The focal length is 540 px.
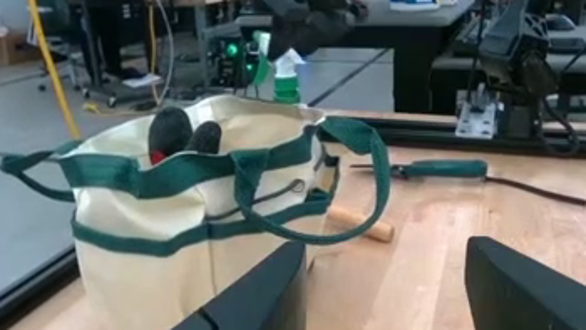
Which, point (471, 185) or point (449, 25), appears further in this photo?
point (449, 25)

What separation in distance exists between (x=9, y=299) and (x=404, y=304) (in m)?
0.298

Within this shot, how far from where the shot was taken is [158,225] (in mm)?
325

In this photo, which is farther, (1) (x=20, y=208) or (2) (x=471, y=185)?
(1) (x=20, y=208)

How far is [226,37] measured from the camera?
4.774 metres

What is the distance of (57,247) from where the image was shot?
7.674 ft

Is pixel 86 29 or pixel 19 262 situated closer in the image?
pixel 19 262

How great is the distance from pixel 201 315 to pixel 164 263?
10.49 inches

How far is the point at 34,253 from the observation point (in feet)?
7.506

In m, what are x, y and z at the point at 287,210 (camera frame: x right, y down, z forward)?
(-0.003, 0.029, 0.355)

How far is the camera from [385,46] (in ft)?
3.481

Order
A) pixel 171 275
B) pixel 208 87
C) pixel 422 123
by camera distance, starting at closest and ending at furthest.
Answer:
pixel 171 275, pixel 422 123, pixel 208 87

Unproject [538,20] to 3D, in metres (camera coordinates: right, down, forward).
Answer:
(0.314, -0.184, 0.668)

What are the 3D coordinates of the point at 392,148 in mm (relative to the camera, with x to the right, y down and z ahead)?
(138, -23, 740)

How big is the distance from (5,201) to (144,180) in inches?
111.15

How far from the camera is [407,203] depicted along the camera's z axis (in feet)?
1.887

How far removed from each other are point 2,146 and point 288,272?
3.946m

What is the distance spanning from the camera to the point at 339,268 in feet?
1.513

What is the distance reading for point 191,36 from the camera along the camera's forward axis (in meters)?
4.922

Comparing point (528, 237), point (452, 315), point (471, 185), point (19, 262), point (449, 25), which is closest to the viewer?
point (452, 315)

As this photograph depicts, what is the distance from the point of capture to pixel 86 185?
0.341 metres

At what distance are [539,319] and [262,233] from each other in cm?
28.0

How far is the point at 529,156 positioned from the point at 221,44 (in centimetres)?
432.3
